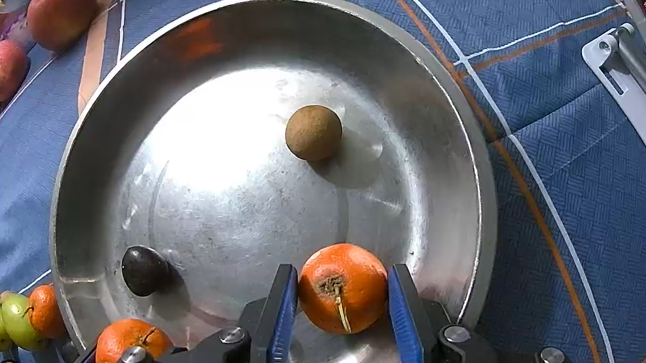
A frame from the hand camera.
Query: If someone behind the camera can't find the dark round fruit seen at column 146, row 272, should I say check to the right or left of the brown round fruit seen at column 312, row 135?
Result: left
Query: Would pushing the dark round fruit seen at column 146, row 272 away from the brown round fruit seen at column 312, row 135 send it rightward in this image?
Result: no
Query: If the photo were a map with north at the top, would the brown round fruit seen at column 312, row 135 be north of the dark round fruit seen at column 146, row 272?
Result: yes
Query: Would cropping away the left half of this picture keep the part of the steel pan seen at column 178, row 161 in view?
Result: no
